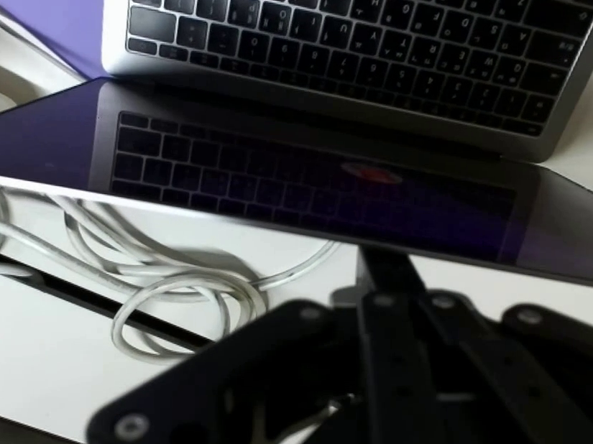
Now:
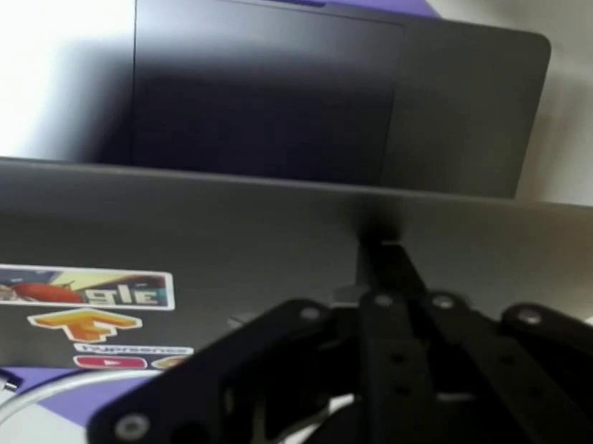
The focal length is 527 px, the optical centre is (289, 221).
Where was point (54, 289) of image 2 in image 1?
out of view
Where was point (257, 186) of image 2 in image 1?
out of view
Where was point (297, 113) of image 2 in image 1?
out of view
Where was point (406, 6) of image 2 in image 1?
out of view
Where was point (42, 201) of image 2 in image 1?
out of view
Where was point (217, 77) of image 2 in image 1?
out of view
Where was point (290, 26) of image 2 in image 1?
out of view
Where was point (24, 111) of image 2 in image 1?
out of view
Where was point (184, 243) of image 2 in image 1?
out of view
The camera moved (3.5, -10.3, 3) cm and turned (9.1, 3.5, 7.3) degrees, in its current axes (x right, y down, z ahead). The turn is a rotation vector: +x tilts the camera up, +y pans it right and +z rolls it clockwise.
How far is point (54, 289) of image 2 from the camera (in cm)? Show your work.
Match in image 1: out of view, so can't triangulate
Depth: about 19.8 cm
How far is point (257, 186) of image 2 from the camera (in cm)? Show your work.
Match in image 1: out of view, so can't triangulate
Depth: about 14.0 cm
